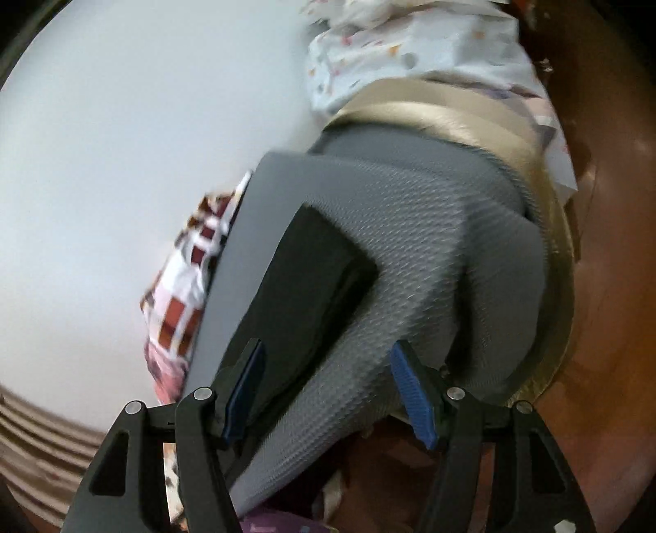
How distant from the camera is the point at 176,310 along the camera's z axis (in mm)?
545

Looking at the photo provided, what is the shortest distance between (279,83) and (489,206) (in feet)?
2.26

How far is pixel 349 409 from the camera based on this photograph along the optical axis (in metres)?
0.13

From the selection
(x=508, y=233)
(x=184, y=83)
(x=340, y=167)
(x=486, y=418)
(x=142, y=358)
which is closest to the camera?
(x=486, y=418)

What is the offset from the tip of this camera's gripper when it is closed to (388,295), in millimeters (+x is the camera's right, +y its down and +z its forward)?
(31, -27, 1)

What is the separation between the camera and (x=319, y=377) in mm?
151

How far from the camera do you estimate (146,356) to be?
714 millimetres

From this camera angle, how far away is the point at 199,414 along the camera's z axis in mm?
62

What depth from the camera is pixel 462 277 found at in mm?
118

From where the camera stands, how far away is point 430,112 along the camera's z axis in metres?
0.21

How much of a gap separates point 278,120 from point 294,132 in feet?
0.20

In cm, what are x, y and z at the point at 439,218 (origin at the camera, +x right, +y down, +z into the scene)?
(5.7, -3.0, 11.7)

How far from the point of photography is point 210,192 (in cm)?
61.6

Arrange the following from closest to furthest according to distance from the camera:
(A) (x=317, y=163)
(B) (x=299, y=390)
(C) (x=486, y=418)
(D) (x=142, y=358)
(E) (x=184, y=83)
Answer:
(C) (x=486, y=418), (B) (x=299, y=390), (A) (x=317, y=163), (E) (x=184, y=83), (D) (x=142, y=358)

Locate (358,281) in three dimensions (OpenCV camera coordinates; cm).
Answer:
(1.7, 0.2, 14.0)

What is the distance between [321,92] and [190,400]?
2.228 ft

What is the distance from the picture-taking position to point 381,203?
0.512 ft

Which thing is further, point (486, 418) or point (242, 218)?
point (242, 218)

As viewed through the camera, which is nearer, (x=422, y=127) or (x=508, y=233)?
(x=508, y=233)

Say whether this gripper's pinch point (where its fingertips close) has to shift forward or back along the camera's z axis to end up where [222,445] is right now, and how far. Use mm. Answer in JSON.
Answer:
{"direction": "back", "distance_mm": 70}

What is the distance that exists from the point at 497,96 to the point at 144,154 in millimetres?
781

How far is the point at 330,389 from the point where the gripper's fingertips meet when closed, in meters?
0.03

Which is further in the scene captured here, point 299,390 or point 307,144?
point 307,144

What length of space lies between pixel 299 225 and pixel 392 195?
0.302ft

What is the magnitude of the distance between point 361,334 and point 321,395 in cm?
4.7

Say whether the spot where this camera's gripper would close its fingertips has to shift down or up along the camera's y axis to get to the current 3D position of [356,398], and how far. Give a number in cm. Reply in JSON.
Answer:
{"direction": "down", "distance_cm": 3.0}

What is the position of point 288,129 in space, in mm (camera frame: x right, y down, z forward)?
(-112, -414, 615)
